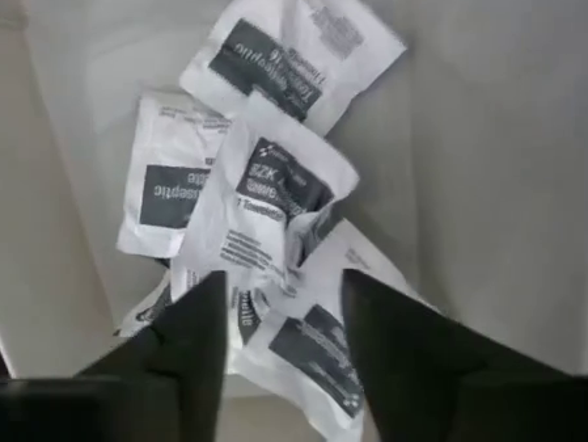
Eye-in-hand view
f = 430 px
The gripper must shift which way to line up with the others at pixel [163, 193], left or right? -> left
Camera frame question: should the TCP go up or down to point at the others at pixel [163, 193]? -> up
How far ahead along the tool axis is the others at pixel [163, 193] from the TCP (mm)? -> about 31 mm
